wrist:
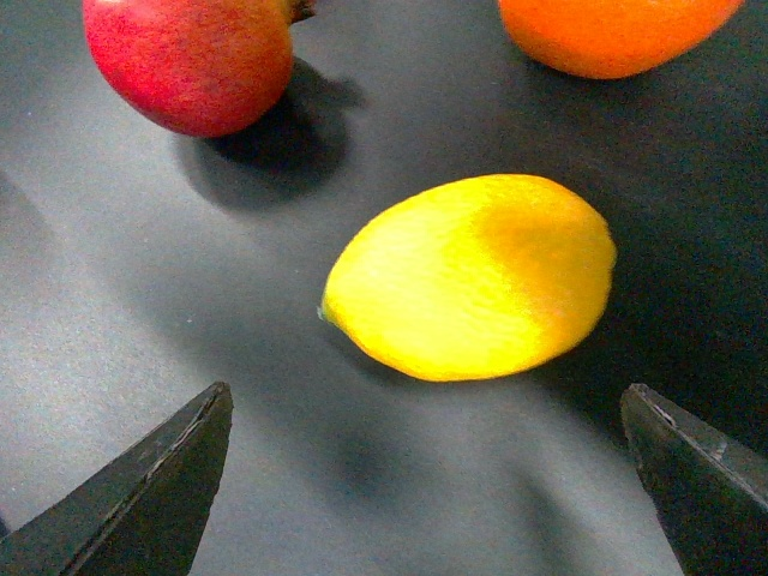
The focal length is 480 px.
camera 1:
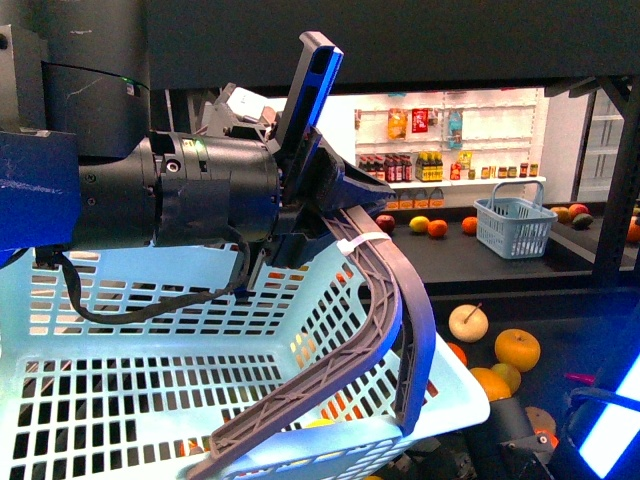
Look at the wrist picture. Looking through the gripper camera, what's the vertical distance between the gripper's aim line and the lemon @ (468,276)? up by 1.4 cm
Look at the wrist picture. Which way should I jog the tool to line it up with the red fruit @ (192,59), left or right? left
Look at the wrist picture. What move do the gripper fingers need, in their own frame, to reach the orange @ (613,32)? right by 6.8 cm, up by 6.6 cm and forward by 10.3 cm
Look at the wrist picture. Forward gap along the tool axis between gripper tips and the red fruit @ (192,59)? 10.4 cm
